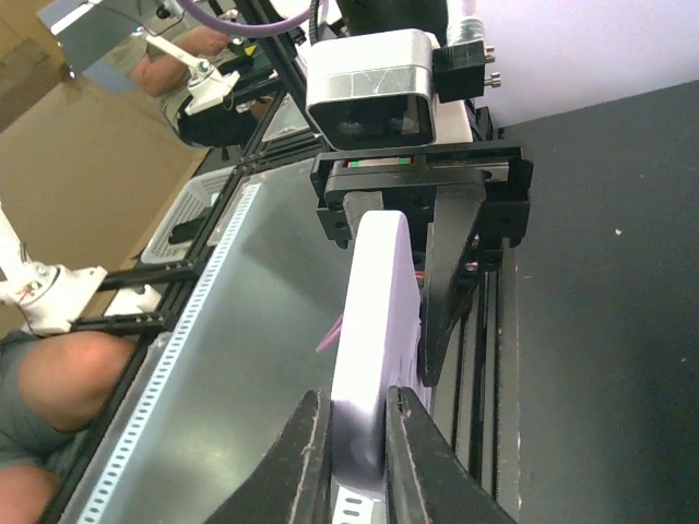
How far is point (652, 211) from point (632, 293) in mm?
112

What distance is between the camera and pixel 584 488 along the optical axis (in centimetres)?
34.4

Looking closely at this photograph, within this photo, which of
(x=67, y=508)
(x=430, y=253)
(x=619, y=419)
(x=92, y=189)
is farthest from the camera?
(x=92, y=189)

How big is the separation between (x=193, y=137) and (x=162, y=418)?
4.232 ft

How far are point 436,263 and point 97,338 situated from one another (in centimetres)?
77.3

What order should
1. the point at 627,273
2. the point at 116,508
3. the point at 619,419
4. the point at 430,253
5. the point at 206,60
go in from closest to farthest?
the point at 430,253
the point at 619,419
the point at 627,273
the point at 116,508
the point at 206,60

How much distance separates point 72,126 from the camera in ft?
9.603

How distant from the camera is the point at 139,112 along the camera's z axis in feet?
10.752

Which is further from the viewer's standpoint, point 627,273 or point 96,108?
point 96,108

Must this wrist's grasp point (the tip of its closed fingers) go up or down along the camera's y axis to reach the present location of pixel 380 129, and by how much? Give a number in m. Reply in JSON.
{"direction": "up", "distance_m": 0.082}

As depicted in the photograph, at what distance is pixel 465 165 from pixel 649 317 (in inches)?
13.01

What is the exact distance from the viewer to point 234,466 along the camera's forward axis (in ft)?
1.656

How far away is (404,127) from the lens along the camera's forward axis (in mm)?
154

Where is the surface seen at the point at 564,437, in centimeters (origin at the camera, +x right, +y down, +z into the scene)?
(19.3, 15.3, 37.3)

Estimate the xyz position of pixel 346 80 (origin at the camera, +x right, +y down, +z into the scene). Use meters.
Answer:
(0.001, -0.059, 0.138)

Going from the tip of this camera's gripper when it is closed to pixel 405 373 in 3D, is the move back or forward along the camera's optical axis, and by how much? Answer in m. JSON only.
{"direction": "forward", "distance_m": 0.028}

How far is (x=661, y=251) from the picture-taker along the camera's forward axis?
0.436m

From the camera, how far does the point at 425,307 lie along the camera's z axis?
168 millimetres

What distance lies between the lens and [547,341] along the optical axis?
0.432 m

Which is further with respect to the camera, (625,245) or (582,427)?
(625,245)

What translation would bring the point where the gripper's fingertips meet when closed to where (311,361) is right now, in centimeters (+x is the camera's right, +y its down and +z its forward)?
(-4.6, 9.4, 45.6)

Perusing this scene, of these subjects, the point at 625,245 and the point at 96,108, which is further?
the point at 96,108

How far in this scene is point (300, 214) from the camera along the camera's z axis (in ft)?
2.541

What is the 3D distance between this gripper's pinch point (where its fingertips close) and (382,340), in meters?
0.017

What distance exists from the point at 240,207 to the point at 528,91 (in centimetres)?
57.6

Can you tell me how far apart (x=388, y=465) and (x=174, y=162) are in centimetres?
377.4

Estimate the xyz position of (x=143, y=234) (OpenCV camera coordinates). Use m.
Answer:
(-1.525, -0.221, 3.220)
